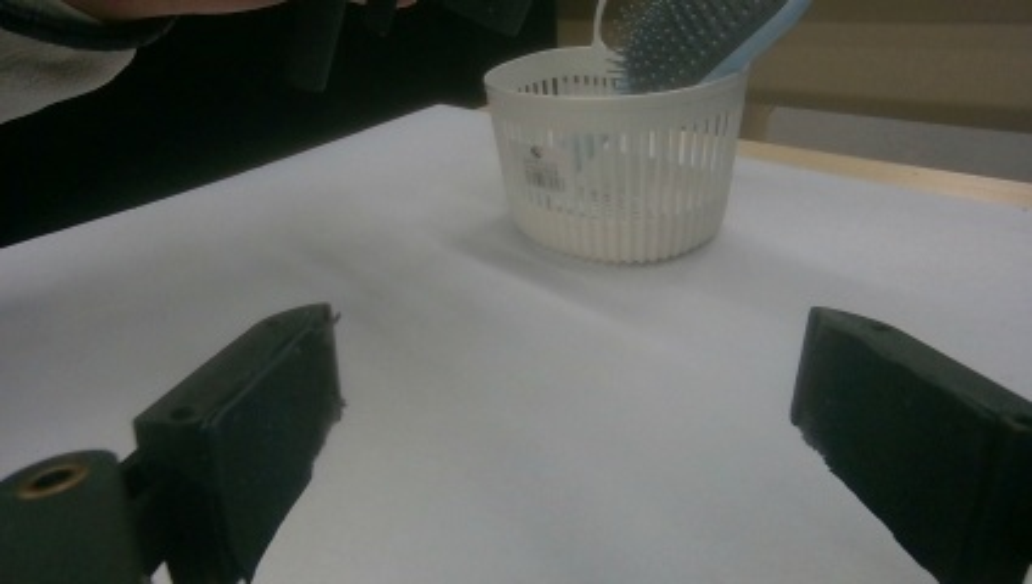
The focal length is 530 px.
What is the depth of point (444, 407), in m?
0.24
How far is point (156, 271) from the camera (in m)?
0.37
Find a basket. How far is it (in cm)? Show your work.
Position in the image: (617, 161)
Edges: (489, 111), (733, 154)
Size in the image = √((733 − 489)² + (154 − 111)²) = 248 px
Physical size ≈ 14.6 cm
Distance from the camera = focal length × physical size / size in the image = 530 × 14.6 / 248 = 31.2 cm
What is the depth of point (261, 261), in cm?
37.1
